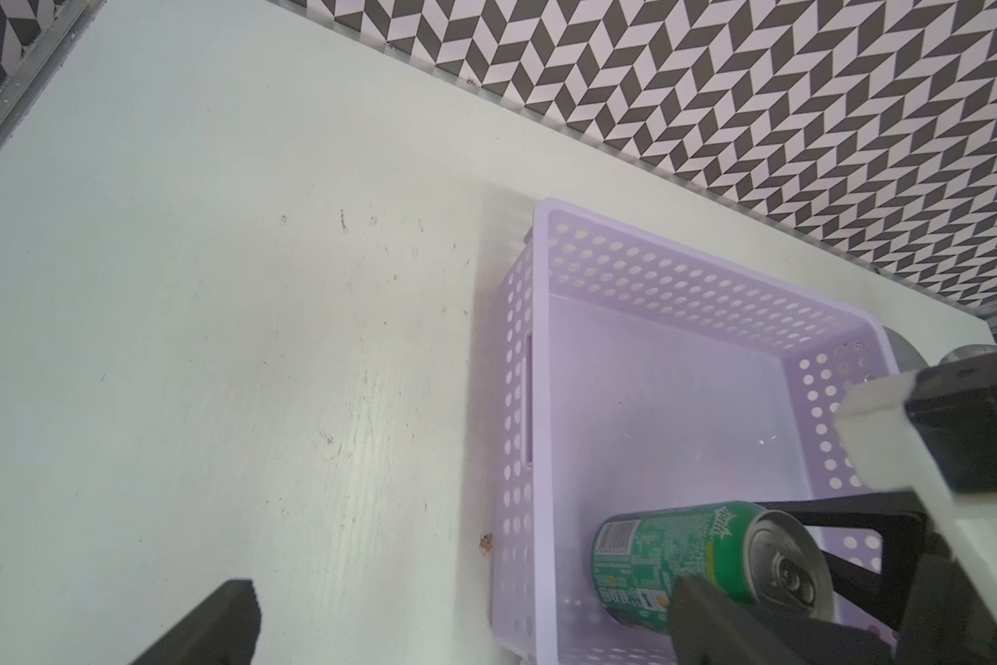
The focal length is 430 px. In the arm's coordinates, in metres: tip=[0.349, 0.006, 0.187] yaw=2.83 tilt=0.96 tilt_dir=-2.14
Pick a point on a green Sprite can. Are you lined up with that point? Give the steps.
Green Sprite can: pixel (755, 552)
Spot straight below the gripper: (333, 571)
Gap right in the image ≈ 0.177 m
Gap up in the image ≈ 0.008 m
Image right, in the arm's axes = (cos(yaw), sin(yaw)) = (cos(2.83), sin(2.83)) = (-0.952, 0.307)
Image up, in the arm's axes = (-sin(yaw), cos(yaw)) = (-0.307, -0.952)
Move = gap right × image right + gap up × image up = 0.177 × (-0.952, 0.307) + 0.008 × (-0.307, -0.952) = (-0.171, 0.047) m
New position = tip + move = (0.349, 0.006) + (-0.171, 0.047) = (0.178, 0.053) m
Distance to move = √((-0.171)² + 0.047²) = 0.177 m
Lined up (within 0.02 m)? 0.177 ≥ 0.02, so no
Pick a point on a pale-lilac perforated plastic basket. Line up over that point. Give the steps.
Pale-lilac perforated plastic basket: pixel (678, 367)
Spot straight below the gripper: (333, 571)
Gap right in the image ≈ 0.283 m
Gap up in the image ≈ 0.149 m
Image right, in the arm's axes = (cos(yaw), sin(yaw)) = (cos(2.83), sin(2.83)) = (-0.952, 0.307)
Image up, in the arm's axes = (-sin(yaw), cos(yaw)) = (-0.307, -0.952)
Move = gap right × image right + gap up × image up = 0.283 × (-0.952, 0.307) + 0.149 × (-0.307, -0.952) = (-0.315, -0.055) m
New position = tip + move = (0.349, 0.006) + (-0.315, -0.055) = (0.034, -0.049) m
Distance to move = √((-0.315)² + (-0.055)²) = 0.320 m
Lined up before moving (within 0.02 m)? 0.320 ≥ 0.02, so no
